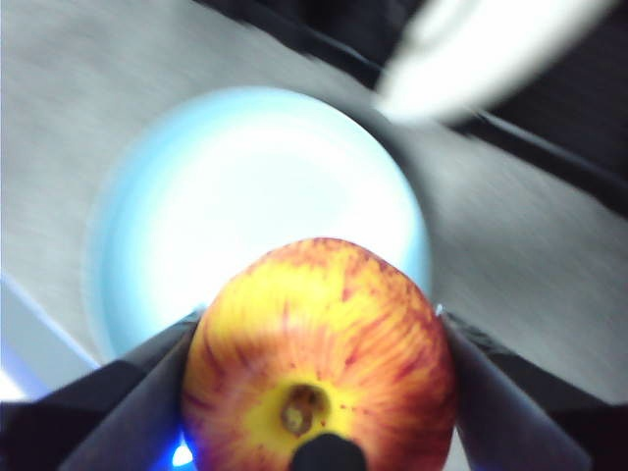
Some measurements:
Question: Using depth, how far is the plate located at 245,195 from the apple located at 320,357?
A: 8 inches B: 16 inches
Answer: A

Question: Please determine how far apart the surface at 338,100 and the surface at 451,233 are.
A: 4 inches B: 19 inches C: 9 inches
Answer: A

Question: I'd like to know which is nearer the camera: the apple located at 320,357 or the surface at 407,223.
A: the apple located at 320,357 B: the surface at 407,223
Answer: A

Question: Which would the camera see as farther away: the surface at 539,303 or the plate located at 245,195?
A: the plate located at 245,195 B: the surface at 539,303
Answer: A

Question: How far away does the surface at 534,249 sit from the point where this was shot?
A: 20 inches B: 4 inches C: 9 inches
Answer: C

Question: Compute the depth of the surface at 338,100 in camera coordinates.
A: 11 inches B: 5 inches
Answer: A

